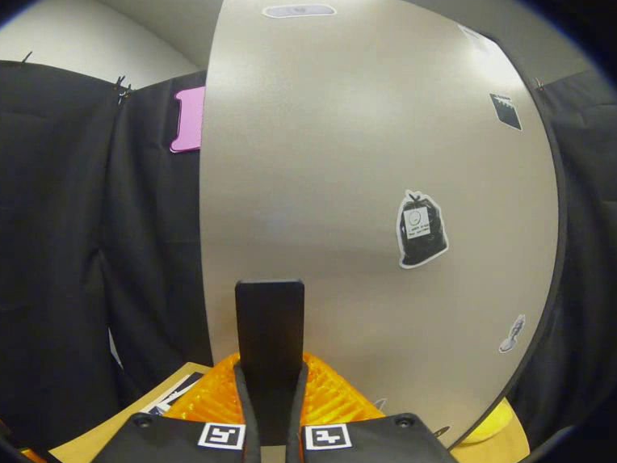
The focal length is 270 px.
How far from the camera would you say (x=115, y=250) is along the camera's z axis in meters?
0.654

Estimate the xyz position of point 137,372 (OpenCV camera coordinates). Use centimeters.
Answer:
(-65.2, 62.9, 70.5)

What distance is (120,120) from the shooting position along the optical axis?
0.638 m

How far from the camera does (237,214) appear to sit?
0.502 feet

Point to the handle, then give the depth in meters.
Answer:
(269, 329), 0.113 meters

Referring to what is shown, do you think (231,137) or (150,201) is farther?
(150,201)

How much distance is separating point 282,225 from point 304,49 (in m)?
0.147

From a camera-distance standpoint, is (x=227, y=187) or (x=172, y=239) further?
(x=172, y=239)

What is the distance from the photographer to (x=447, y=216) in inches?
6.12

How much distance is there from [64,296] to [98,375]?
1.332ft

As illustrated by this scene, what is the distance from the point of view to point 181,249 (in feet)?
2.270

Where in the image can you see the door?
[354,157]

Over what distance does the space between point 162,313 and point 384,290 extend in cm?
78.8

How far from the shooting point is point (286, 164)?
15.4 cm

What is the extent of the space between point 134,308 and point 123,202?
0.401 meters

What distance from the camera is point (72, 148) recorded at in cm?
58.9

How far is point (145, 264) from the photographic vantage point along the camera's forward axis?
672 millimetres

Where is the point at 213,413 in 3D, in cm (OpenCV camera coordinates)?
(-3.4, 7.9, 7.1)
